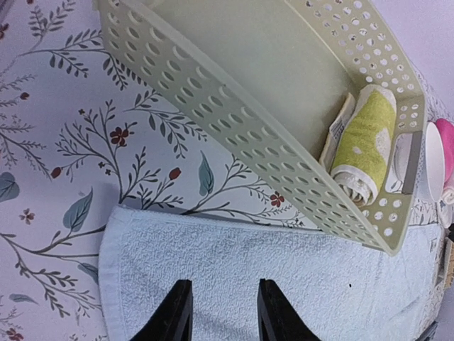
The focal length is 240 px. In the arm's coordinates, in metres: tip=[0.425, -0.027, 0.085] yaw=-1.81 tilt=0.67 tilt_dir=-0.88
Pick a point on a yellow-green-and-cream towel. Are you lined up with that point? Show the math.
Yellow-green-and-cream towel: at (362, 160)
Where the gripper would land if lowered straight down: (177, 246)
Error right in the image ≈ 0.148 m
Error up in the image ≈ 0.065 m
Image right, in the arm's axes = (cos(yaw), sin(yaw)) = (cos(-1.81), sin(-1.81)) = (-0.237, -0.972)
Image up, in the arm's axes = (-sin(yaw), cos(yaw)) = (0.972, -0.237)
Move = error right × image right + error up × image up = 0.148 × (-0.237, -0.972) + 0.065 × (0.972, -0.237) = (0.028, -0.159) m
New position = tip + move = (0.425, -0.027) + (0.028, -0.159) = (0.453, -0.186) m
Distance to move = √(0.028² + (-0.159)²) = 0.161 m
Lined up (within 0.02 m)? 0.161 ≥ 0.02, so no
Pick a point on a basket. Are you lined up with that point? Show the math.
Basket: at (262, 71)
Where the gripper would land if lowered straight down: (177, 246)
Error right in the image ≈ 0.074 m
Error up in the image ≈ 0.146 m
Image right, in the arm's axes = (cos(yaw), sin(yaw)) = (cos(-1.81), sin(-1.81)) = (-0.237, -0.972)
Image up, in the arm's axes = (-sin(yaw), cos(yaw)) = (0.972, -0.237)
Move = error right × image right + error up × image up = 0.074 × (-0.237, -0.972) + 0.146 × (0.972, -0.237) = (0.124, -0.107) m
New position = tip + move = (0.425, -0.027) + (0.124, -0.107) = (0.549, -0.134) m
Distance to move = √(0.124² + (-0.107)²) = 0.164 m
Lined up (within 0.02 m)? 0.164 ≥ 0.02, so no
